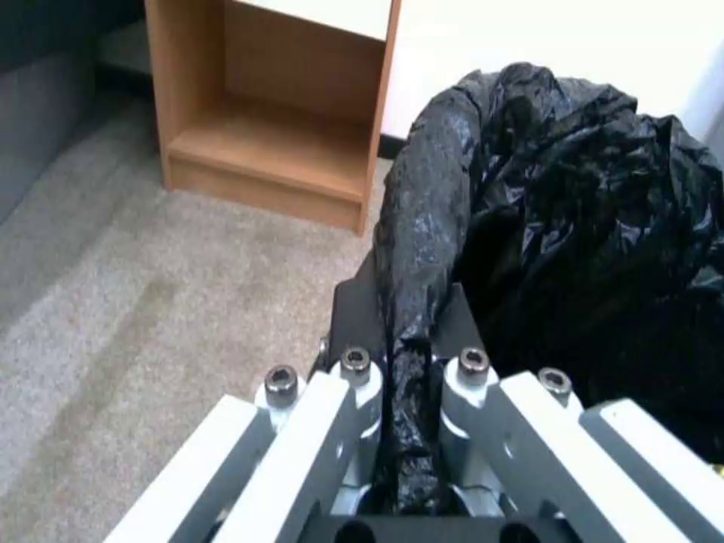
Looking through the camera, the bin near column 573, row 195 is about 6.9 inches away.
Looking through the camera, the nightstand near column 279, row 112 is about 34.0 inches away.
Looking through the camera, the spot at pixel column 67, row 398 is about 15.8 inches away.
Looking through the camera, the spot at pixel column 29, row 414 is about 15.1 inches away.
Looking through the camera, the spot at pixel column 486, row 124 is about 6.1 inches away.
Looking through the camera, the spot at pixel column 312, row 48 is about 33.9 inches away.
